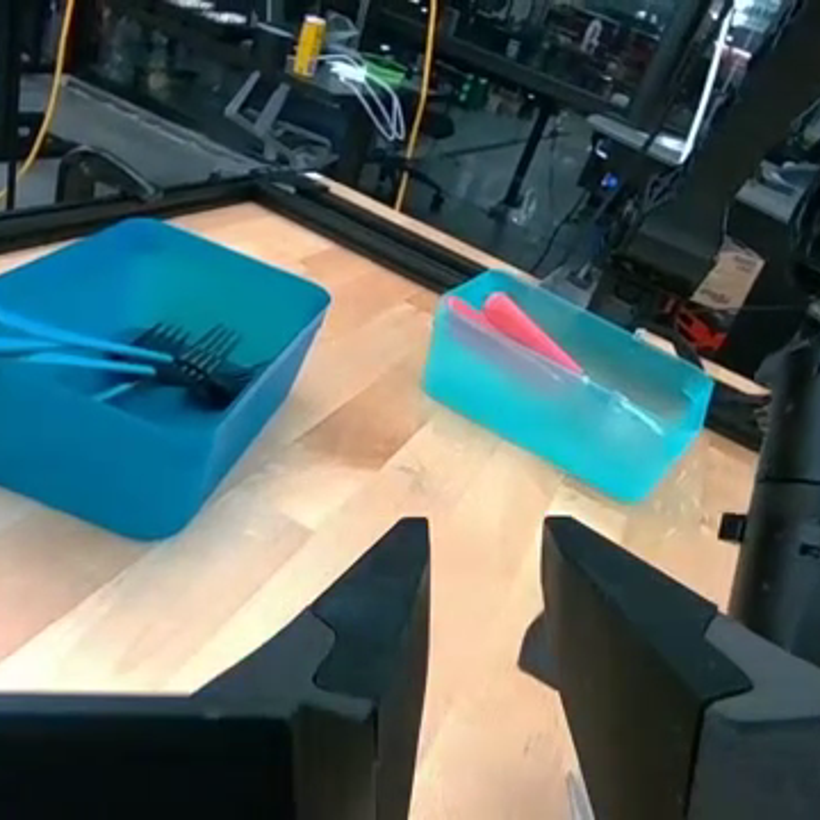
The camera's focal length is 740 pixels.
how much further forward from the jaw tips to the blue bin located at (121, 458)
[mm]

168 mm

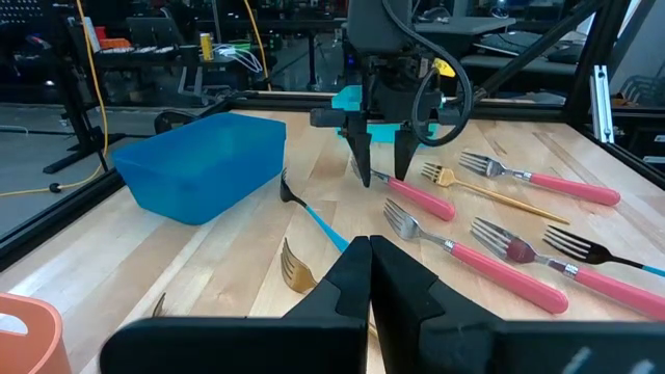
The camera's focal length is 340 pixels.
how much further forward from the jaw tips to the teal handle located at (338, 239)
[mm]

209 mm

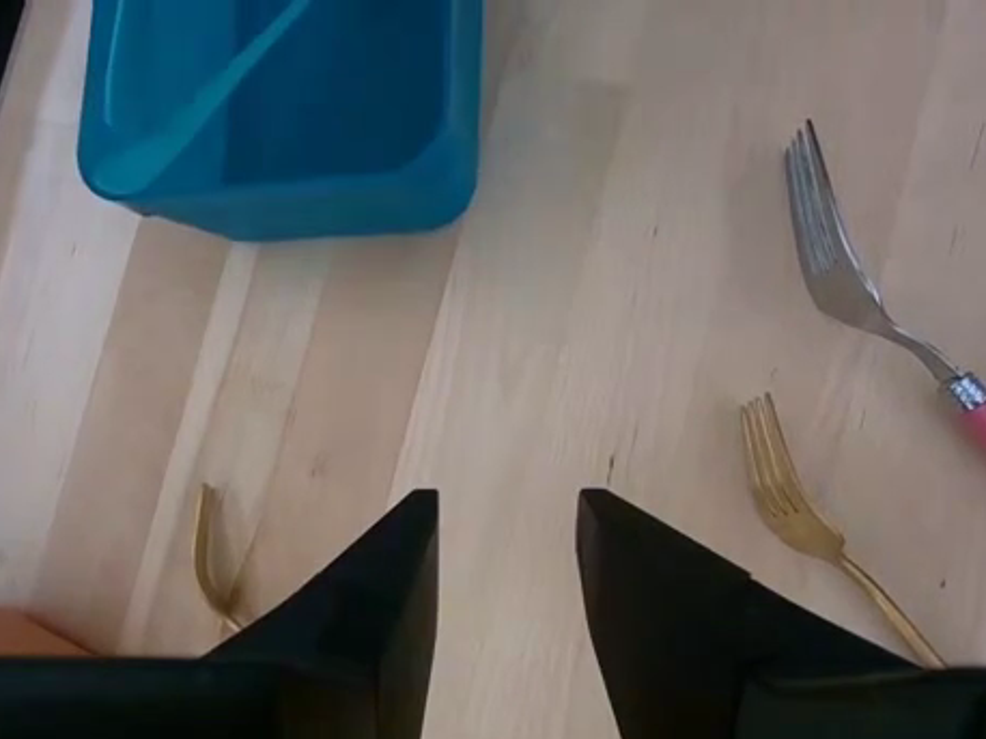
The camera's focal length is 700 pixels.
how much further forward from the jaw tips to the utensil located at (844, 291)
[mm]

118 mm

